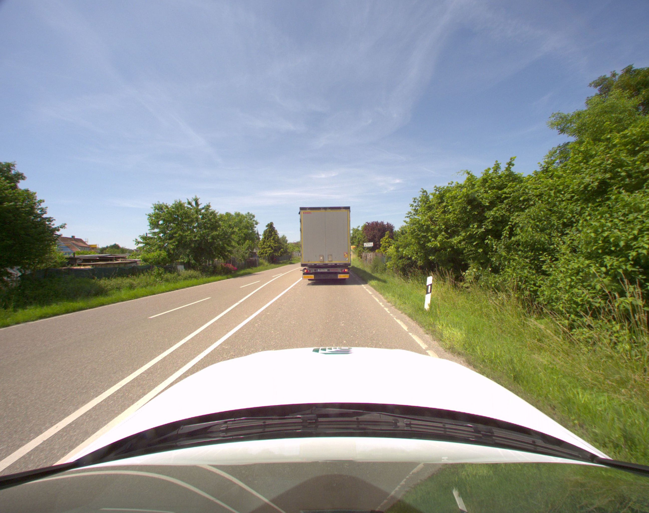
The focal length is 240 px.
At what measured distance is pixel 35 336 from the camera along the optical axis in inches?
201

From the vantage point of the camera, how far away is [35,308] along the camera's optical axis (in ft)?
24.4

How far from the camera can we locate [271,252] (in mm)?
42478

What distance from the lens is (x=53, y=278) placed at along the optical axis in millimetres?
10355

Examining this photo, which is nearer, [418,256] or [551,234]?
[551,234]

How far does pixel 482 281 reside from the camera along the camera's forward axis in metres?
6.76

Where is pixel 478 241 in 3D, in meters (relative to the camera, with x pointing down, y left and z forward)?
(-0.40, -4.52, 7.32)

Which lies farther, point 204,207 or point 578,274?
point 204,207

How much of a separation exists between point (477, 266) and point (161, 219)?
20836 mm

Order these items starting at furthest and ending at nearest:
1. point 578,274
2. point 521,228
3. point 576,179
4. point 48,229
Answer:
1. point 48,229
2. point 521,228
3. point 576,179
4. point 578,274

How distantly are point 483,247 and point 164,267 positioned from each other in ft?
59.2

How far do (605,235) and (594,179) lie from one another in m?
2.68

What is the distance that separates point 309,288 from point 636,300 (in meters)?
9.52

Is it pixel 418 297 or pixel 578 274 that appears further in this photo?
pixel 418 297

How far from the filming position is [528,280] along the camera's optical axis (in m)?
5.41

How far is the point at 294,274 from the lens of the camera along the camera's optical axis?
20.3 m

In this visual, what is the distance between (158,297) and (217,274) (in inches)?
393

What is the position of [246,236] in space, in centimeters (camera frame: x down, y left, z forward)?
(-430, 1901, 5592)

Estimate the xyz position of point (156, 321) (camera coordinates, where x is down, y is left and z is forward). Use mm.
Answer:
(1605, 4246, 5964)

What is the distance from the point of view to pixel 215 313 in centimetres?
658

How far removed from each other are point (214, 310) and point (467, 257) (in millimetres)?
8168

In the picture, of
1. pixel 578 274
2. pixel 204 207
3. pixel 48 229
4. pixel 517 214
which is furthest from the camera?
pixel 204 207

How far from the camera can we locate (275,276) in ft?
62.3
